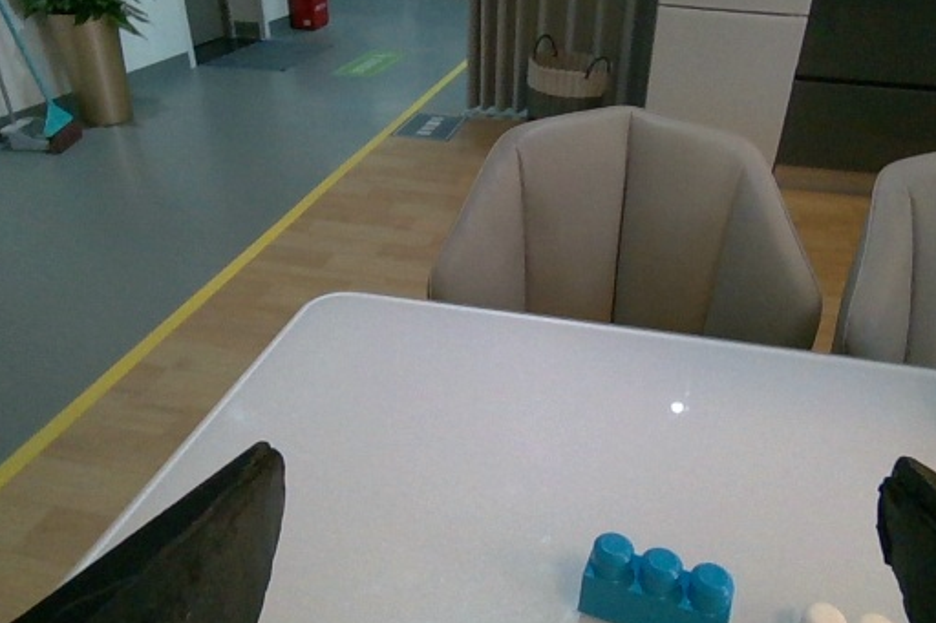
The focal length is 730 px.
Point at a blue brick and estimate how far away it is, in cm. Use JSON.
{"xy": [646, 592], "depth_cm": 45.4}
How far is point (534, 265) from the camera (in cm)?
88.5
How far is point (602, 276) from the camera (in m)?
0.88
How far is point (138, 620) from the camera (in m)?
0.07
